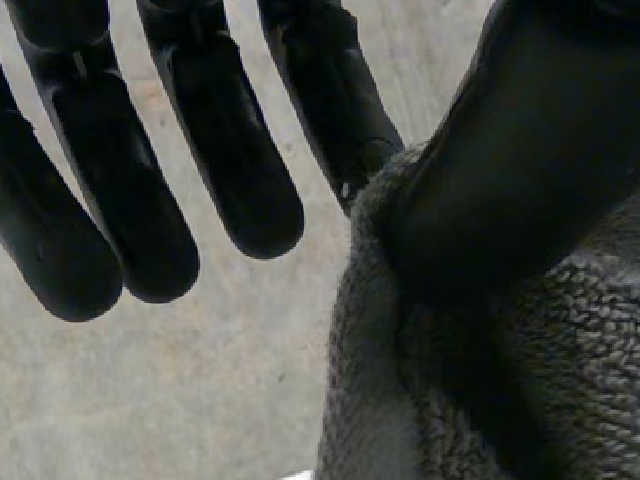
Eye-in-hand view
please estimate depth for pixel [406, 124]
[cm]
70.4 cm.
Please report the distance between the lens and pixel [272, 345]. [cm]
67.7 cm.
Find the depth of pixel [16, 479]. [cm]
62.7 cm.
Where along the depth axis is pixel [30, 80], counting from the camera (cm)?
63.0 cm.
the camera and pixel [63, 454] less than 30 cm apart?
Nope.
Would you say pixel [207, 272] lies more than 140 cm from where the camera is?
Nope.
